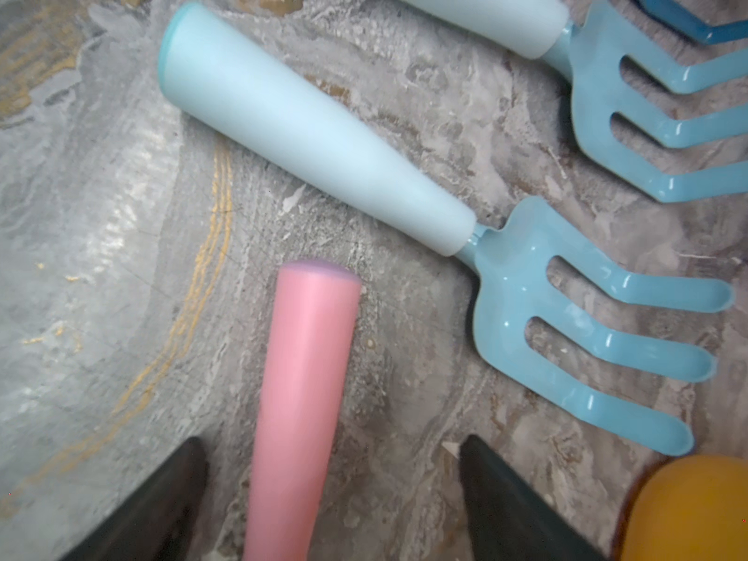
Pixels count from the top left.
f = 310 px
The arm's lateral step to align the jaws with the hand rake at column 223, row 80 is 1.2 in left.
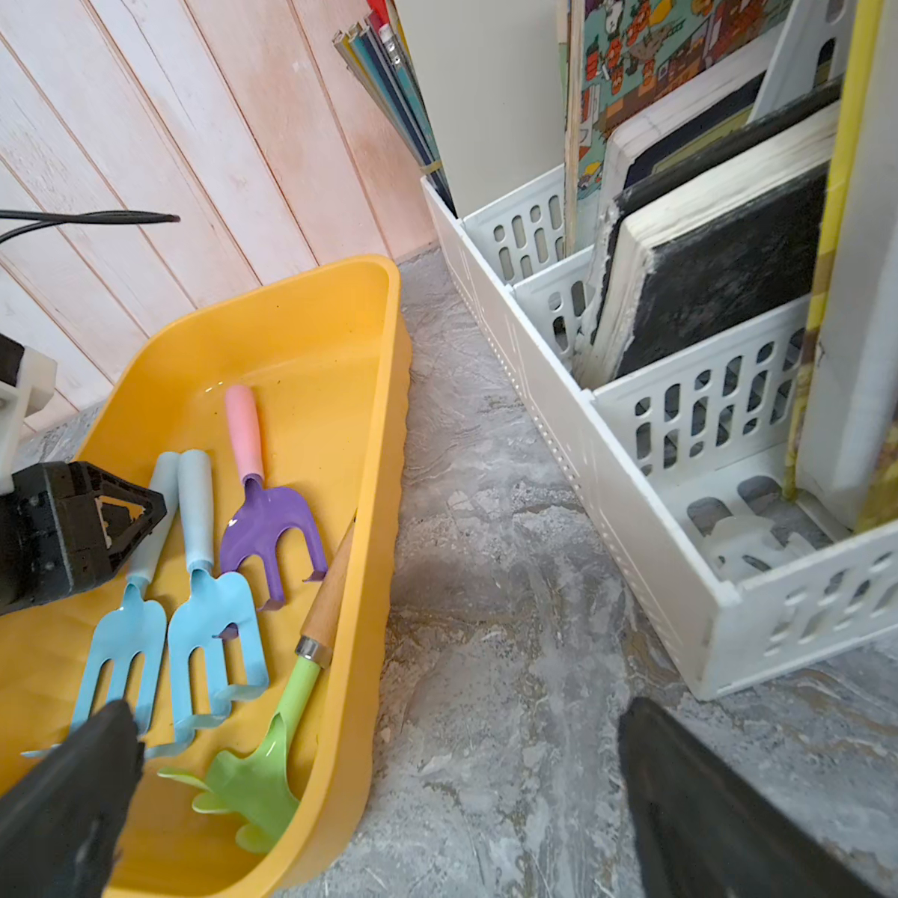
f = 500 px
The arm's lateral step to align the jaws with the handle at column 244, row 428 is 4.3 in left.
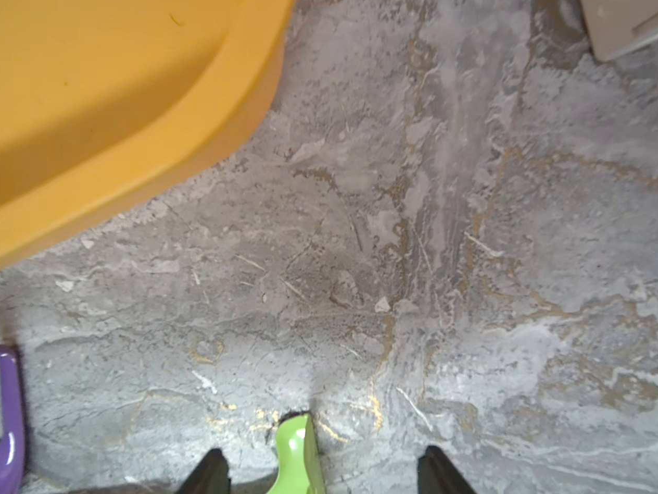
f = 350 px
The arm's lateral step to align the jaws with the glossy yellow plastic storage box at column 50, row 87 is 4.2 in left.
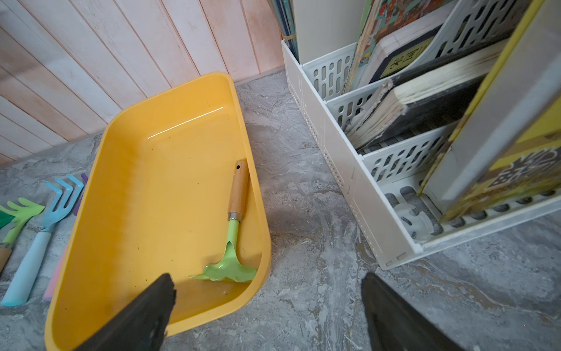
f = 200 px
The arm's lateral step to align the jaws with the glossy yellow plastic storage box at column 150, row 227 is 7.4 in left.
